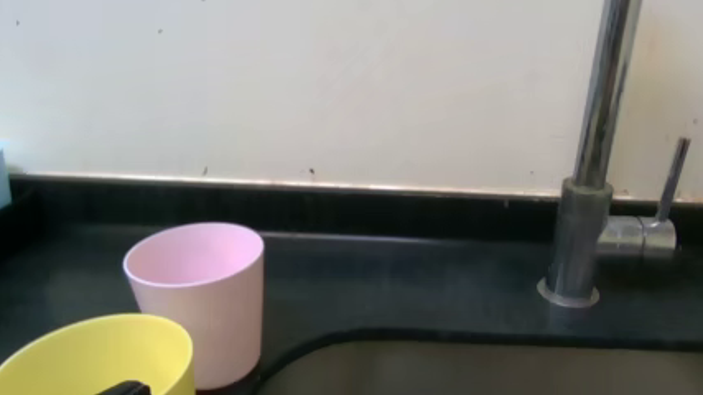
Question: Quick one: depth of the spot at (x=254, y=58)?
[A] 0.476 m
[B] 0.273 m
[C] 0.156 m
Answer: A

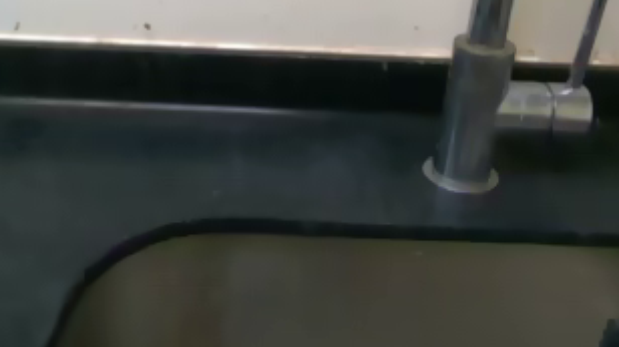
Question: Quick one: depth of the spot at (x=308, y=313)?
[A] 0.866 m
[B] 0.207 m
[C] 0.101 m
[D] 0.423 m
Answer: D

